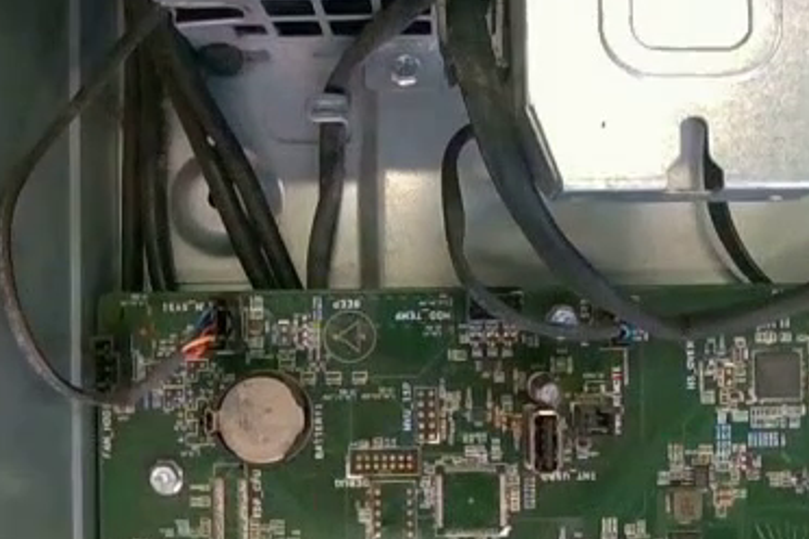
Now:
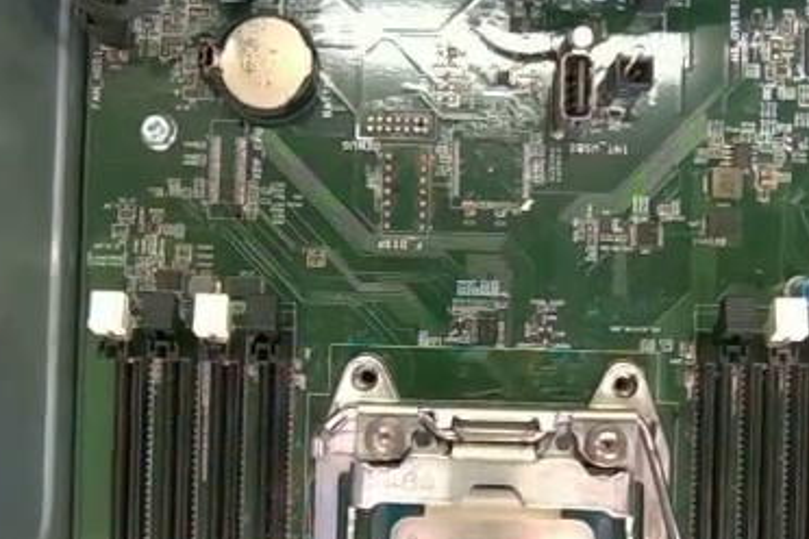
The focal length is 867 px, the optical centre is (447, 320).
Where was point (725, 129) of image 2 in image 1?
[684, 452]
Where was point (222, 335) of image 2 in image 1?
out of view
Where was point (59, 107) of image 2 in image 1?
[74, 468]
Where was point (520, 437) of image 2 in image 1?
out of view
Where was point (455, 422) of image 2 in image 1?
out of view
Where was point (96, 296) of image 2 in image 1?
out of view
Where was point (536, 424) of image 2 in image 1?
out of view
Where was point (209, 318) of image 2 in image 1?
out of view
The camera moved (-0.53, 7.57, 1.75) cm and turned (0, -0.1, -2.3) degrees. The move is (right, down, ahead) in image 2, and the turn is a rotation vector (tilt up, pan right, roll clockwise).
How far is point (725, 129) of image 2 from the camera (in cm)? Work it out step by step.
Same point in image 1: (684, 452)
Lens distortion: small
With the camera's turn undone = (684, 452) rotated by (0, 0.1, 2.3) degrees = (680, 462)
Parallax in y = 462 − 129 = 333 px
Pixels from centre = 462 − 320 = 142 px
Depth = (focal length × move down − pixels from centre × move ahead) ÷ parallax = (867 × 7.57 − 142 × 1.75) ÷ 333 = (6563.19 − 248.5) ÷ 333 = 6314.69 ÷ 333 = 19.0 cm
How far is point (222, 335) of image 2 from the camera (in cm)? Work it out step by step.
Same point in image 1: out of view, so can't triangulate
Estimated depth ≈ 17.0 cm
